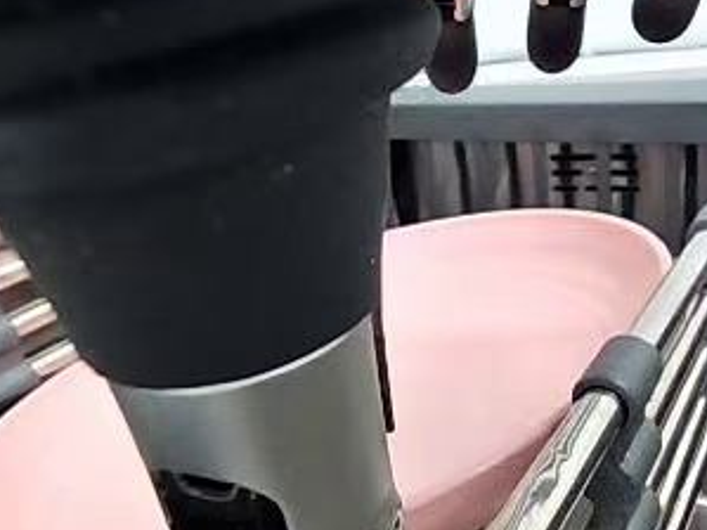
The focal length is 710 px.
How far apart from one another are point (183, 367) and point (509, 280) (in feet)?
0.692

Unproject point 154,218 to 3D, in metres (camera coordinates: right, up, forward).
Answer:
(-0.014, 0.003, 0.055)

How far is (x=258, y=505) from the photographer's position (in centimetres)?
6.7

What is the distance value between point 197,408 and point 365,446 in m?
0.017

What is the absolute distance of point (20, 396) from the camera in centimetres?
27.5

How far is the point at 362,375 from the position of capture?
67mm

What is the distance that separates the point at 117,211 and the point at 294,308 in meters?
0.015

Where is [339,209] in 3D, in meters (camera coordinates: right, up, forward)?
(-0.001, 0.004, 0.058)

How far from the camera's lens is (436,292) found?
0.268 m

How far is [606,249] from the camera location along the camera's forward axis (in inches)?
9.32

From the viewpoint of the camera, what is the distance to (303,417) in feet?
0.210

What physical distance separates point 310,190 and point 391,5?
15 millimetres

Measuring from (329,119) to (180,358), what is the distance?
0.89 inches

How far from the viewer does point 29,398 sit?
244mm

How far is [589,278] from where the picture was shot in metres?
0.235

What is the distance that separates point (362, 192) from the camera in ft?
0.196

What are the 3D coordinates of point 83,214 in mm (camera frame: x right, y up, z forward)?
(-19, 4, 54)
